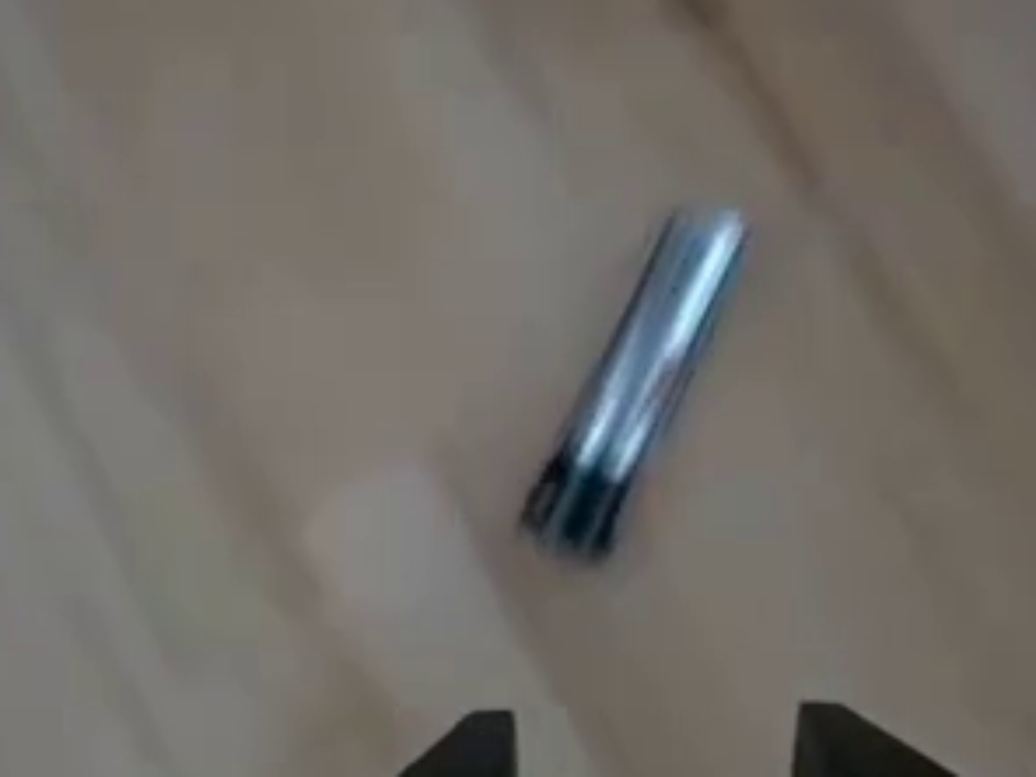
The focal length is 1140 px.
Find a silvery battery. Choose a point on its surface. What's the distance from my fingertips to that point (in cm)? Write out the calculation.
Where the fingertips would meet: at (629, 755), depth ≈ 10.9 cm
Silvery battery: at (631, 379), depth ≈ 15.3 cm
Forward = object depth − fingertip depth = 15.3 − 10.9 = 4.4 cm
Right of the fingertips ≈ 0.5 cm
Down from the fingertips ≈ -4.3 cm
Distance = √(forward² + right² + down²) = √(4.4² + 0.5² + (-4.3)²) = 6.2 cm
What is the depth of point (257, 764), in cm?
16.7
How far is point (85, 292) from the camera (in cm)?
17.1
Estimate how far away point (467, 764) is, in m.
0.091
